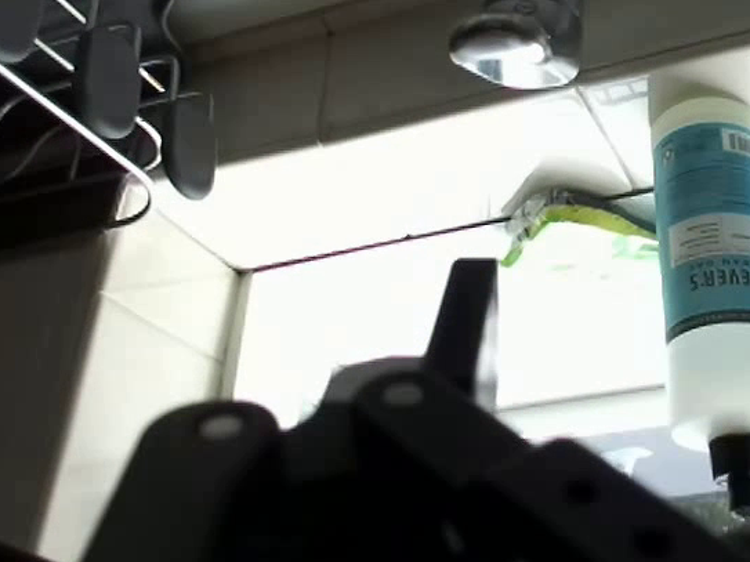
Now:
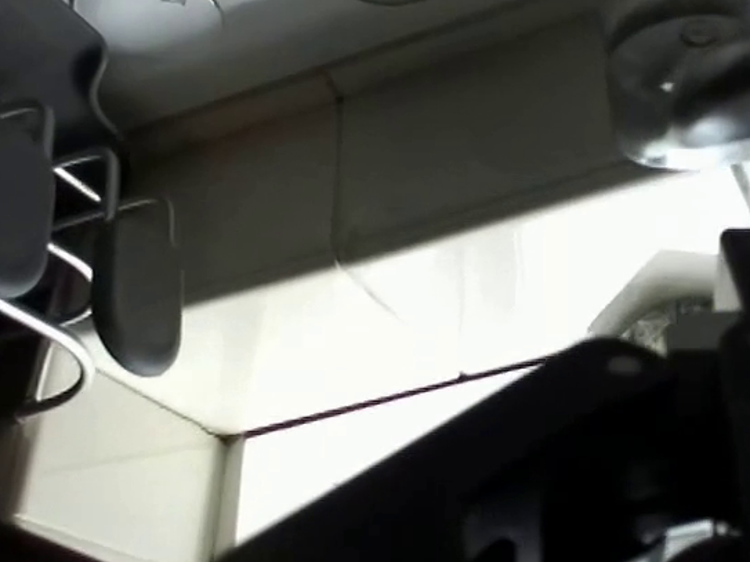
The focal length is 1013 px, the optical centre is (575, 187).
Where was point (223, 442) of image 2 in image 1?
[237, 274]
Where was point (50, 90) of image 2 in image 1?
[137, 14]
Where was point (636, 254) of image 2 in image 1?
[531, 155]
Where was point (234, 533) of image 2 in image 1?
[240, 339]
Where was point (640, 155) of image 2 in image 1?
[494, 78]
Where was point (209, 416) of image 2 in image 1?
[228, 254]
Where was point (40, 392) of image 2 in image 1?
[119, 215]
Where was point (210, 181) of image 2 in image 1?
[238, 84]
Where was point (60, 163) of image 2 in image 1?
[142, 63]
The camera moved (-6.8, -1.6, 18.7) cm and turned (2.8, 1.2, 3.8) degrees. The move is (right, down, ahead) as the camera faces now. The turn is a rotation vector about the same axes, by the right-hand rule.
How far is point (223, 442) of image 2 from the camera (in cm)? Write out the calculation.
Same point in image 1: (237, 274)
Lens distortion: small
Corrected for the turn = (237, 274) rotated by (-2.8, -1.2, -3.8) degrees = (219, 348)
Shift in y = 348 - 442 = -94 px
Pixels from centre = 348 - 187 = 161 px
Depth = (focal length · move down - pixels from centre · move ahead) / shift = (1013 · (-1.6) - 161 · 18.7) / (-94) = (-1620.8 - 3010.7) / (-94) = -4631.5 / (-94) = 49.3 cm
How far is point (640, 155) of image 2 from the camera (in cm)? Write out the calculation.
Same point in image 1: (494, 78)
Lens distortion: small
Corrected for the turn = (494, 78) rotated by (-2.8, -1.2, -3.8) degrees = (468, 134)
Shift in x = 468 - 640 = -172 px
Pixels from centre = 468 - 575 = -107 px
Depth = (focal length · move right - pixels from centre · move ahead) / shift = (1013 · (-6.8) - (-107) · 18.7) / (-172) = (-6888.4 - (-2000.9)) / (-172) = -4887.5 / (-172) = 28.4 cm
